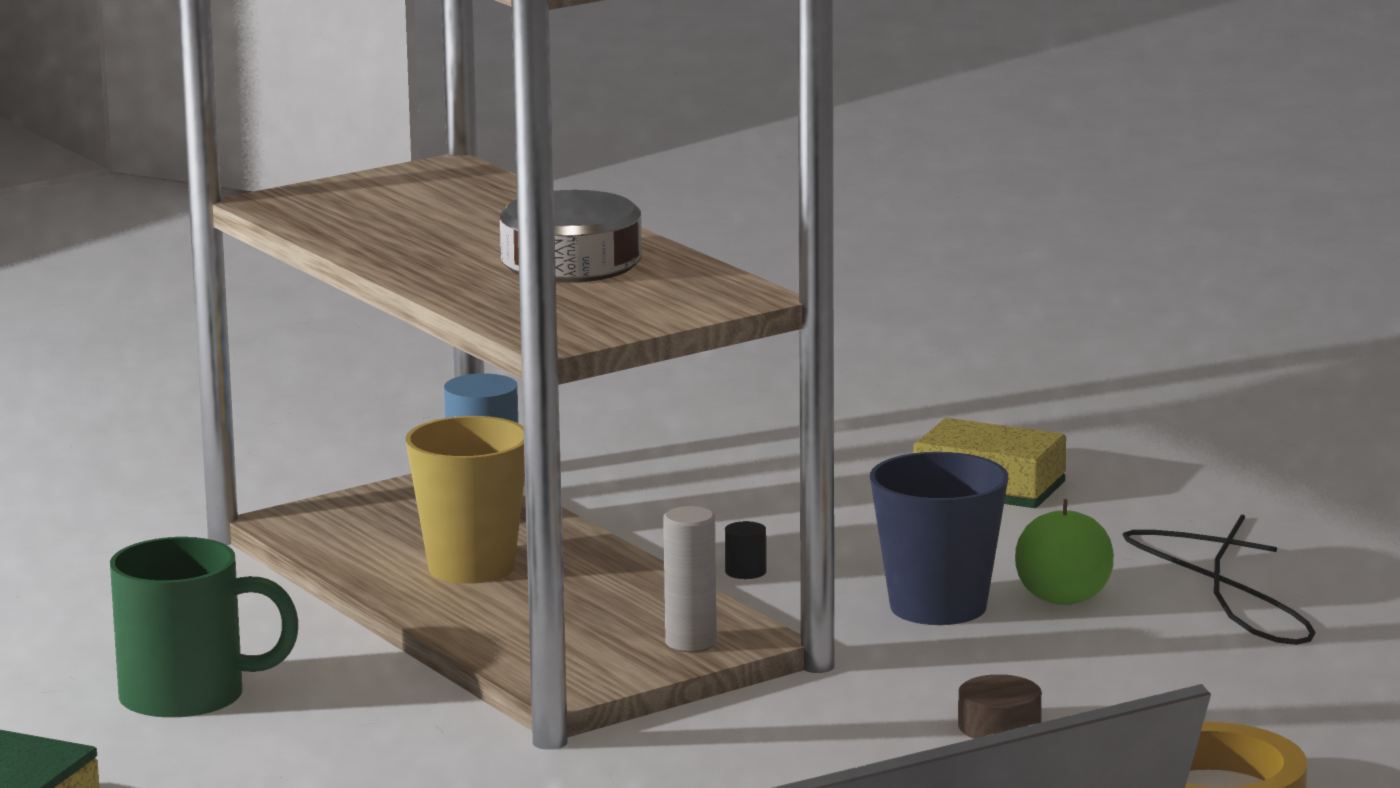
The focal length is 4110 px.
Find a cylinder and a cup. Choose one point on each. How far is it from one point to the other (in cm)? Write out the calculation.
Cylinder: at (745, 550), depth: about 260.8 cm
Cup: at (468, 495), depth: about 254.6 cm
Gap in the image plane: about 17.6 cm
Depth gap = 260.8 - 254.6 = 6.2 cm
Total distance = sqrt(gap in the image plane^2 + depth gap^2) = sqrt(17.6^2 + 6.2^2) = 18.7 cm
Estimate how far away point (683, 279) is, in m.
2.447
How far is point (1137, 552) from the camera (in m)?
2.650
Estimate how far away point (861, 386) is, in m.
2.966
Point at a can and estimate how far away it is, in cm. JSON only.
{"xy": [583, 235], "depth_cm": 243.1}
